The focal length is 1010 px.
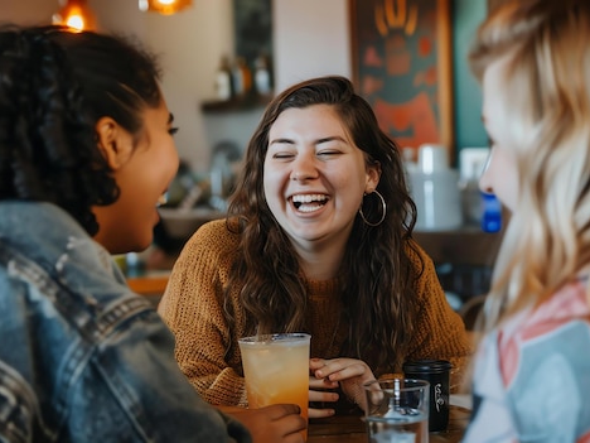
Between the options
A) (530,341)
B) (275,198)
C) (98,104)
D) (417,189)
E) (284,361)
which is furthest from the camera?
(417,189)

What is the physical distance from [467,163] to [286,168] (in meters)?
2.54

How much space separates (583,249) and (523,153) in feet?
0.41

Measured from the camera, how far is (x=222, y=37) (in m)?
6.84

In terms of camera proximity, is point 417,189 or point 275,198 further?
point 417,189

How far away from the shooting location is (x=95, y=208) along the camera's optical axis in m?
1.36

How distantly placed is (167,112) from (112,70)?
0.14 metres

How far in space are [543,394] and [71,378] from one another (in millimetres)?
503

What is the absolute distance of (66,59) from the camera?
1.30 metres

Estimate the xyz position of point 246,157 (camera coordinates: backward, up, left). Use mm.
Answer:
(-2297, 147, 111)

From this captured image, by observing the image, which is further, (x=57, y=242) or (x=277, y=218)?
(x=277, y=218)

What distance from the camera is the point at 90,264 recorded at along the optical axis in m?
1.15

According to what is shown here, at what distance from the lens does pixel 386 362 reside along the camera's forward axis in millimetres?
2111

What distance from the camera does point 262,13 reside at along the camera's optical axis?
256 inches

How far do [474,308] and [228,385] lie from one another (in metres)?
2.59

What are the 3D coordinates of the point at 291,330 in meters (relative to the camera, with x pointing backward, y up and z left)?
(-2.11, -0.23, 0.01)

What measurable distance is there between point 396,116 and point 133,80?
3.66 metres

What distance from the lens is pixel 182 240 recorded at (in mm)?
6261

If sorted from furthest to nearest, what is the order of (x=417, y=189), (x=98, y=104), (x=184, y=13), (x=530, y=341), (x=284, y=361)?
(x=184, y=13), (x=417, y=189), (x=284, y=361), (x=98, y=104), (x=530, y=341)

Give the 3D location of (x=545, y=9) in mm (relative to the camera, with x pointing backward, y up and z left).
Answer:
(-1133, 239, -282)

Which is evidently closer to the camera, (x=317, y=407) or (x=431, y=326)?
(x=317, y=407)

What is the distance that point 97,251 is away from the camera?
118 cm

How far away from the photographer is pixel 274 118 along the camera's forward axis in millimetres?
2233
